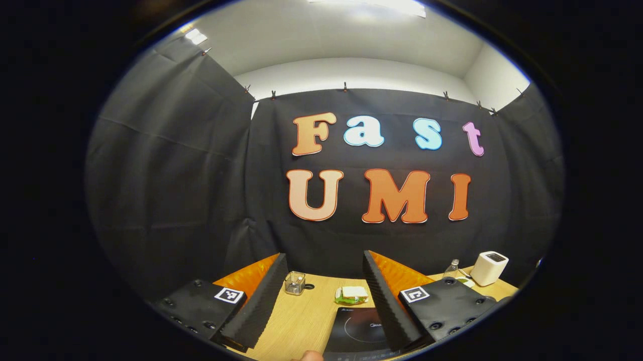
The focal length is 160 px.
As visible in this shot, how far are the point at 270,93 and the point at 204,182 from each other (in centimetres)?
107.8

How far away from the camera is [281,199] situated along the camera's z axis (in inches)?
36.30

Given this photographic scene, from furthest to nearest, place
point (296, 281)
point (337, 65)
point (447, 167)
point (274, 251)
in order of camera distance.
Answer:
point (337, 65) > point (274, 251) > point (447, 167) > point (296, 281)

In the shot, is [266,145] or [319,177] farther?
[266,145]

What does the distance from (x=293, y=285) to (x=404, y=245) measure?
0.579 m

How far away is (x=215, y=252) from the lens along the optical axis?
0.596 metres

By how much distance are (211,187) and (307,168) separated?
0.537 metres

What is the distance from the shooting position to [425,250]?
2.162 ft

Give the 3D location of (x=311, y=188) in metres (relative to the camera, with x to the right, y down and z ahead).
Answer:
(-0.059, 0.036, 0.876)

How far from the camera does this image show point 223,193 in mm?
738

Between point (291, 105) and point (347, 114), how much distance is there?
1.451 ft

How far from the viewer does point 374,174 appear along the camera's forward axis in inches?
31.28

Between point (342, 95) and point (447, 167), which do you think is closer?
point (447, 167)

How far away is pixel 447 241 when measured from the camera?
2.074 ft

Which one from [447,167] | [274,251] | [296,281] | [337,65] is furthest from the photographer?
[337,65]

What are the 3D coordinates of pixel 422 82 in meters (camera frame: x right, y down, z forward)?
(1.183, -1.337, 1.244)

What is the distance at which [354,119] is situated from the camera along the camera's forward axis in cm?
90.1

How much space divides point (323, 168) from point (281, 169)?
0.267 m

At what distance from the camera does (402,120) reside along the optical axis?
32.30 inches

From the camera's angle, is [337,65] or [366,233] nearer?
[366,233]

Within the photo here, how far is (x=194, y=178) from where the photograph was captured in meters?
0.547

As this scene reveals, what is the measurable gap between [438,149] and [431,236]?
1.806ft

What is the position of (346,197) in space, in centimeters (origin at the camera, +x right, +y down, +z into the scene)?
(12.4, 8.9, 81.2)
